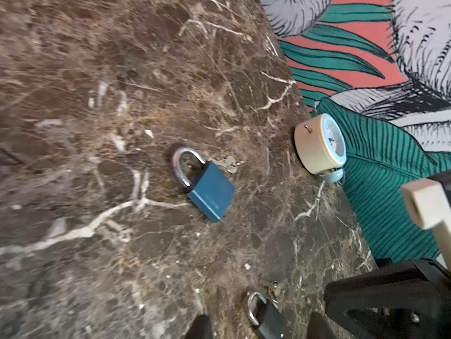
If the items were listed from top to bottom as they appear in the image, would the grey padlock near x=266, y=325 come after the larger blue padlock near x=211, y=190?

Yes.

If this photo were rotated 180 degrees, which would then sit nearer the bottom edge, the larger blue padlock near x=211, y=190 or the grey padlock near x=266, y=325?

The larger blue padlock.

